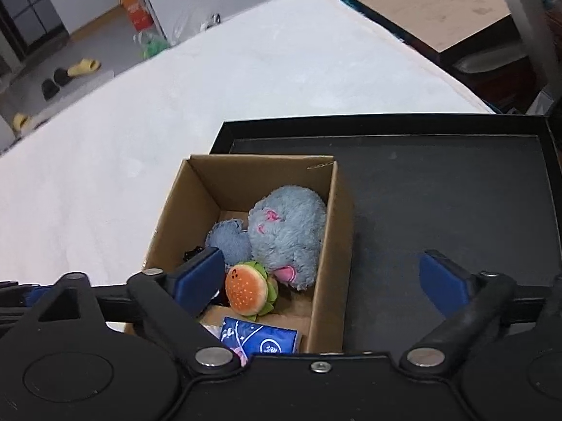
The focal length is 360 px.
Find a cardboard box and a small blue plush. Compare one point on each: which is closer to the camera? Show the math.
Cardboard box: at (213, 189), depth ≈ 37.5 cm
Small blue plush: at (285, 228), depth ≈ 30.4 cm
Compare the depths: 30.4 < 37.5
Answer: small blue plush
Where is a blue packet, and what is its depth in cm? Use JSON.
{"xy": [248, 339], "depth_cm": 28.5}
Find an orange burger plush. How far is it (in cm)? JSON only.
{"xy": [251, 289], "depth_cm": 30.1}
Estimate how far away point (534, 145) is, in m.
0.385
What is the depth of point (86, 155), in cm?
56.0
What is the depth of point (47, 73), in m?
2.005
